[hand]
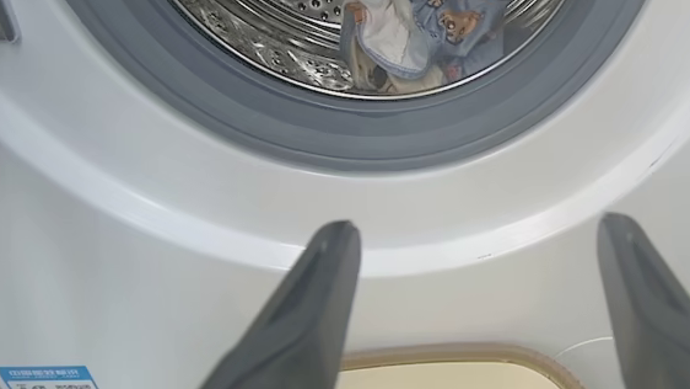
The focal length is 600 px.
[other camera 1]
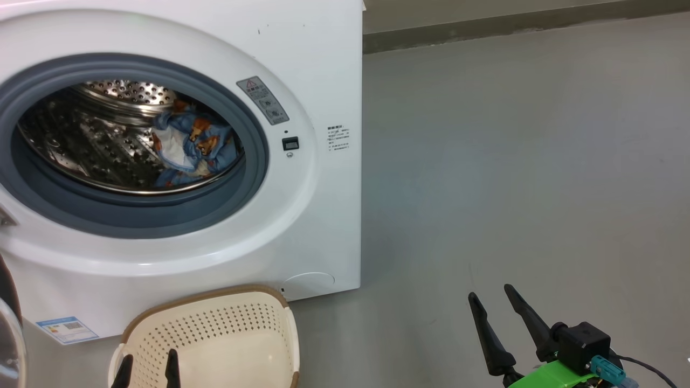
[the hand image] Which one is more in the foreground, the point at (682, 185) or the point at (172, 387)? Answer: The point at (682, 185).
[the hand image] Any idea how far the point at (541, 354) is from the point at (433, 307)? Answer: 0.107 metres.
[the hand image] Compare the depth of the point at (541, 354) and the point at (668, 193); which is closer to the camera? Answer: The point at (668, 193).
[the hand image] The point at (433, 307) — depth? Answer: 0.444 metres.
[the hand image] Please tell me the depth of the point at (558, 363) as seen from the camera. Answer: 0.436 metres.
